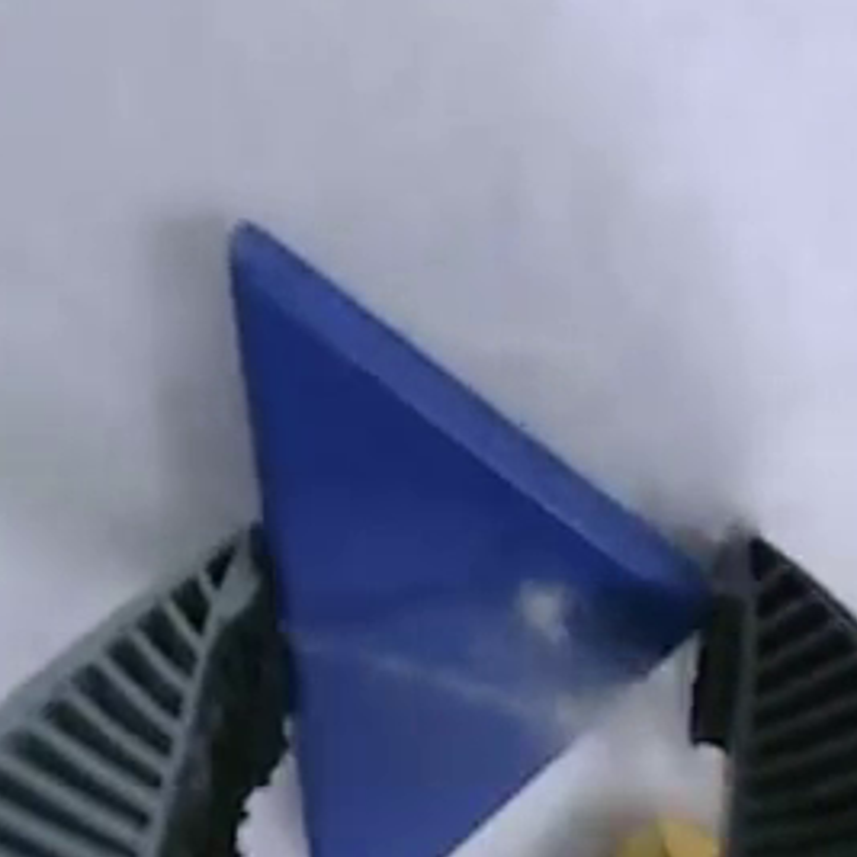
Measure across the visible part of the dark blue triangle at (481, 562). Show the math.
Physical size ≈ 3.0 cm
Edges: (280, 591), (661, 538)
Apparent size = √((661 − 280)² + (591 − 538)²) = 385 px
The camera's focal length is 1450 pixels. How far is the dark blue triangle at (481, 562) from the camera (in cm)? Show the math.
Depth = focal length × physical size / apparent size = 1450 × 3.0 / 385 = 11.3 cm
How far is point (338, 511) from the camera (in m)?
0.108
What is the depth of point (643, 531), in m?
0.115
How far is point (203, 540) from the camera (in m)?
0.120
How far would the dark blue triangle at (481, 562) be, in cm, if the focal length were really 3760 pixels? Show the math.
Depth = focal length × physical size / apparent size = 3760 × 3.0 / 385 = 29.3 cm
